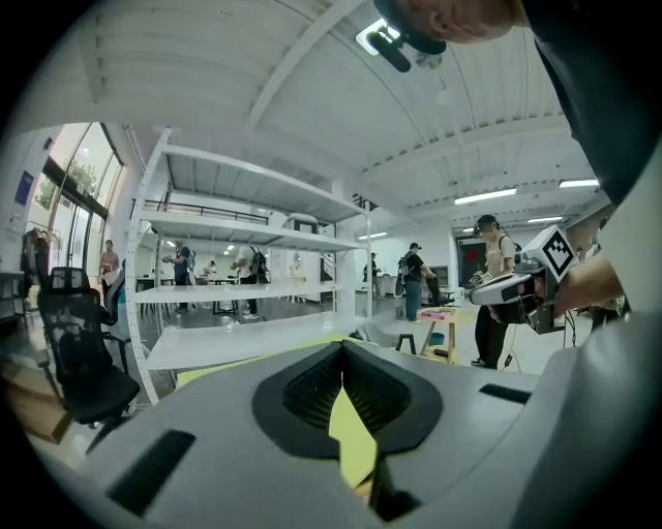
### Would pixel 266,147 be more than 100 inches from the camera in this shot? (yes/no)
no

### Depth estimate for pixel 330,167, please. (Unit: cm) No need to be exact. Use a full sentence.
From where the picture was taken, pixel 330,167 is about 206 centimeters away.

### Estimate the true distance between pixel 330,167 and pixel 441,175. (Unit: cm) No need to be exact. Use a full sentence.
From pixel 330,167 to pixel 441,175 it is 201 centimeters.

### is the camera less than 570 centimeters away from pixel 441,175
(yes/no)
yes

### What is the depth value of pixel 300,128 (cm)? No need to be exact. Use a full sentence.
The range from the camera to pixel 300,128 is 154 centimeters.

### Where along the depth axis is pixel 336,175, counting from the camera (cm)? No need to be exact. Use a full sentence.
The depth of pixel 336,175 is 219 centimeters.

